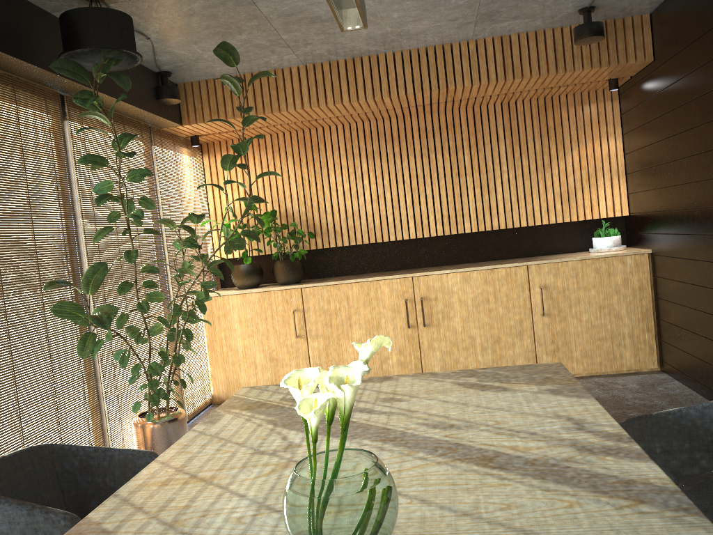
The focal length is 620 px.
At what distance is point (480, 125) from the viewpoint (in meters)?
7.09

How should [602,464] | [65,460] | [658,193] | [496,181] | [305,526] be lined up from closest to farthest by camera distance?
1. [305,526]
2. [602,464]
3. [65,460]
4. [658,193]
5. [496,181]

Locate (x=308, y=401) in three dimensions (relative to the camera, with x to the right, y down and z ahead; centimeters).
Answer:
(-12, 33, 154)

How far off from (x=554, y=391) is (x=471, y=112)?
4887mm

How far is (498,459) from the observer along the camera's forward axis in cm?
210

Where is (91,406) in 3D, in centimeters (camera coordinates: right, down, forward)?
(-201, 105, 469)

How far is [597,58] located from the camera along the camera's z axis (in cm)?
581

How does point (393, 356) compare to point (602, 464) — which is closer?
point (602, 464)

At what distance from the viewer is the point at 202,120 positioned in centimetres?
633

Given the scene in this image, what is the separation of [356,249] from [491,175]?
1.82m

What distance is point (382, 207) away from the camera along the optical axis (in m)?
7.29

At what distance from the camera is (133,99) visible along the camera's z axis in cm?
536

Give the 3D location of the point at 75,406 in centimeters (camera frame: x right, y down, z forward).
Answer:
(-204, 101, 449)

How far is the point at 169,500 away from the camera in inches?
80.8

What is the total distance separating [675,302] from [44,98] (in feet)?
18.7

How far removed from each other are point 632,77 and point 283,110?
11.9 feet

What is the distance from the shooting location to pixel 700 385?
547cm

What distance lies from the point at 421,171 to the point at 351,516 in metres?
6.07

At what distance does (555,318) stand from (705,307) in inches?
62.5

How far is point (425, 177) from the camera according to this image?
720 cm

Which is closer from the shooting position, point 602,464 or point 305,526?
point 305,526

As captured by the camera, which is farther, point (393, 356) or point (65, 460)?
point (393, 356)

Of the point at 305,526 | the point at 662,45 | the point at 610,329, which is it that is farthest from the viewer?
the point at 610,329
